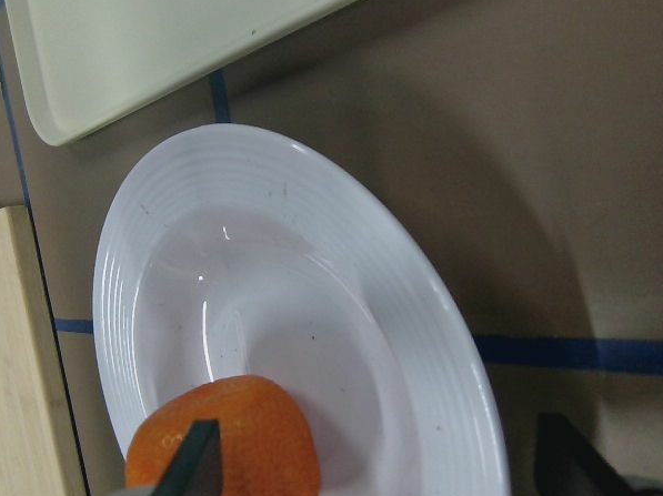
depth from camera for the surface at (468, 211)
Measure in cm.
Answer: 16.8 cm.
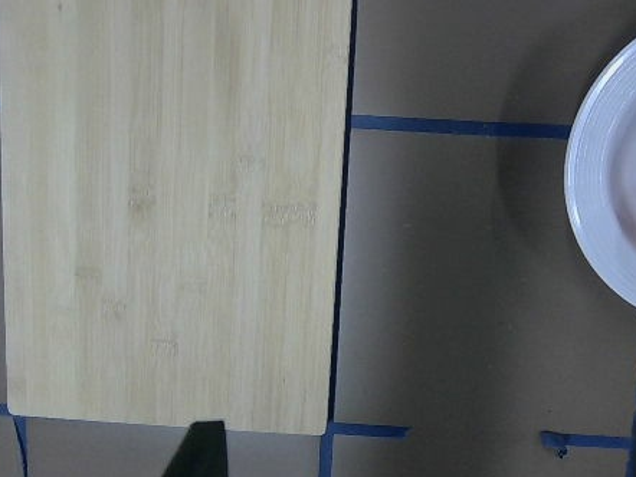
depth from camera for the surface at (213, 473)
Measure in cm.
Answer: 14.1 cm.
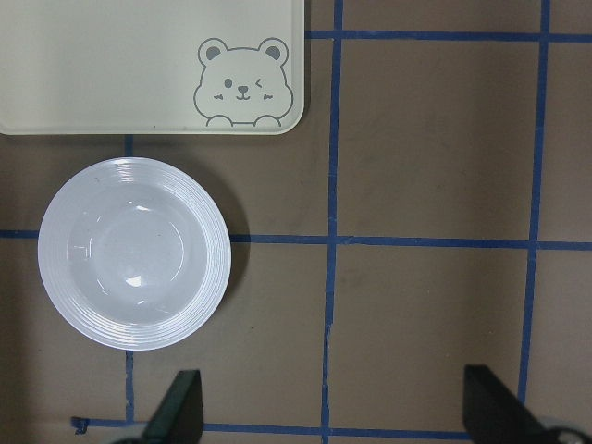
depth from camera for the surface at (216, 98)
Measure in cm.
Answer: 50.3 cm.
